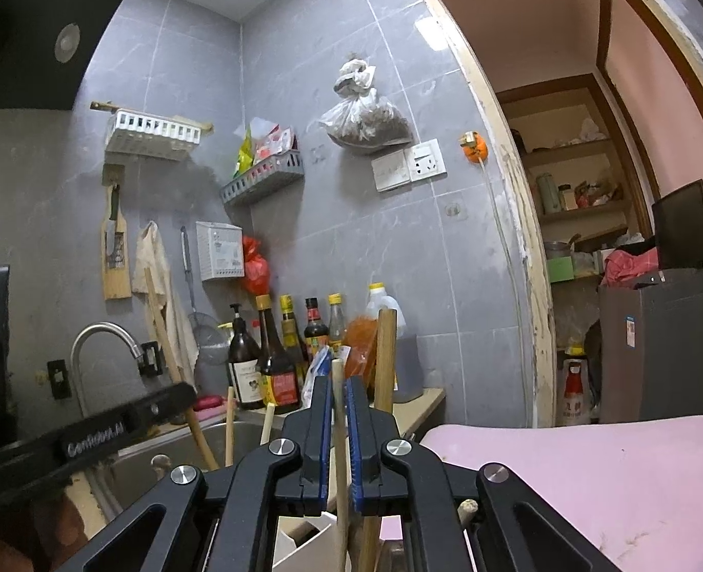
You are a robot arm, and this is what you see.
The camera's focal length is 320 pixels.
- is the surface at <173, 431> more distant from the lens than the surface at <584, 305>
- No
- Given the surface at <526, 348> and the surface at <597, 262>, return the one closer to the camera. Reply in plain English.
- The surface at <526, 348>, by the look of it.
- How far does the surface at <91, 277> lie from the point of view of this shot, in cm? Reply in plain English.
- 53.2 cm.
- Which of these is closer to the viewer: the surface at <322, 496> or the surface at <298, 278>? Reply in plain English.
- Pretty sure it's the surface at <322, 496>.
